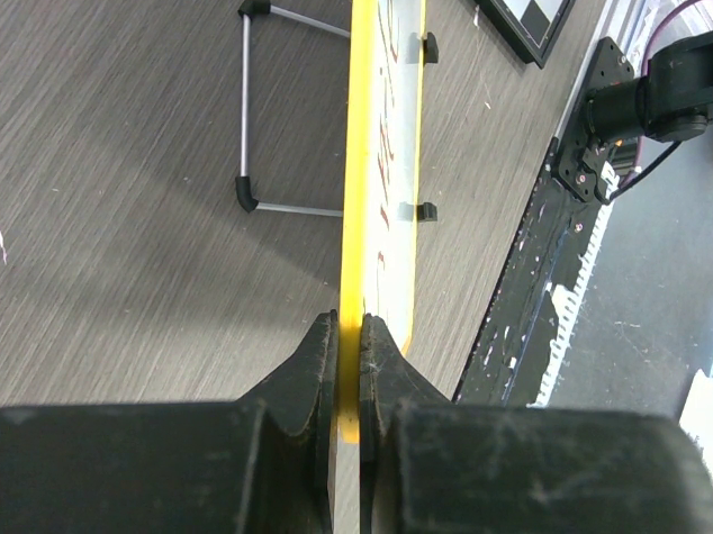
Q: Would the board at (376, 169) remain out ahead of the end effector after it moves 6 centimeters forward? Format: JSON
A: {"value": false}
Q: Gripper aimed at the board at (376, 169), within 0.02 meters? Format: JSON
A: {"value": false}
